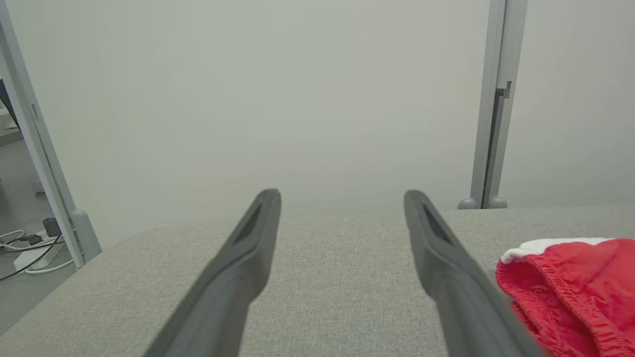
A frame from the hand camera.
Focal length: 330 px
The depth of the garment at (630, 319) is 19.1 cm.
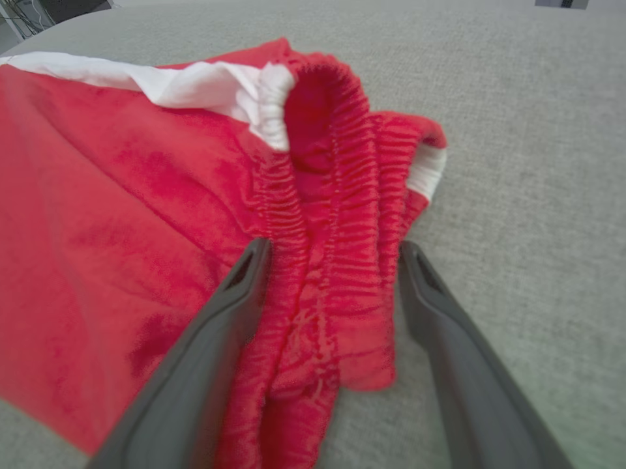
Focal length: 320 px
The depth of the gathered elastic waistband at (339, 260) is 8.9 cm.
